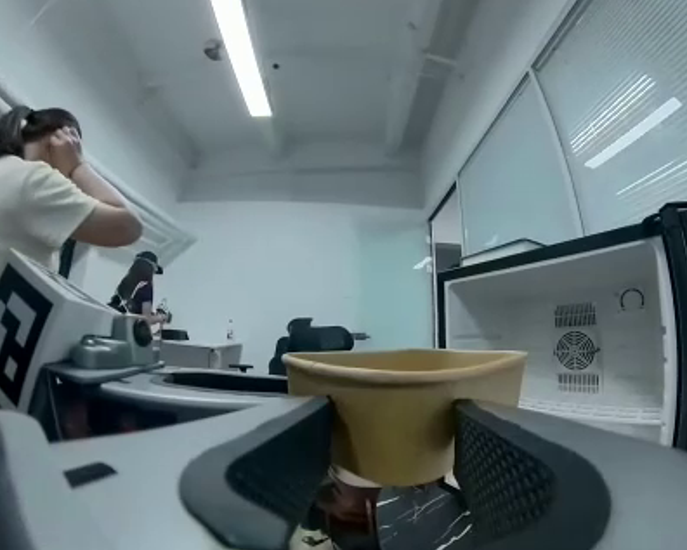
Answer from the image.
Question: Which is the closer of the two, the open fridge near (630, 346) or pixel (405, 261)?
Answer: the open fridge near (630, 346)

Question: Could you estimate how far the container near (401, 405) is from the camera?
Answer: ~9 cm

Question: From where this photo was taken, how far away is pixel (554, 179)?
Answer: ~90 cm

